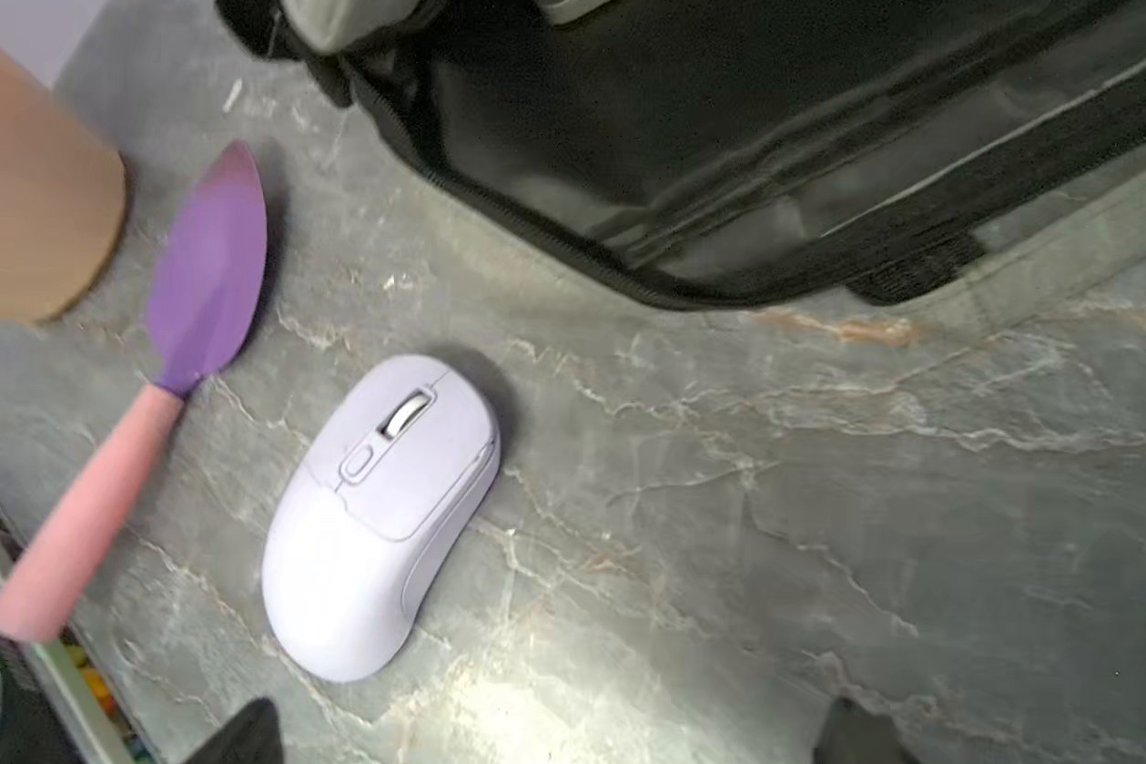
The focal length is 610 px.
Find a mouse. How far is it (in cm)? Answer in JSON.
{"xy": [397, 471], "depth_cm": 19.5}
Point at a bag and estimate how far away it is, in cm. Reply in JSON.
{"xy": [943, 31], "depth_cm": 17.3}
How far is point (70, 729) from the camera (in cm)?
25.6
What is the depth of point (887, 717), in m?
0.161
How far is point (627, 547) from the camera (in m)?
0.195
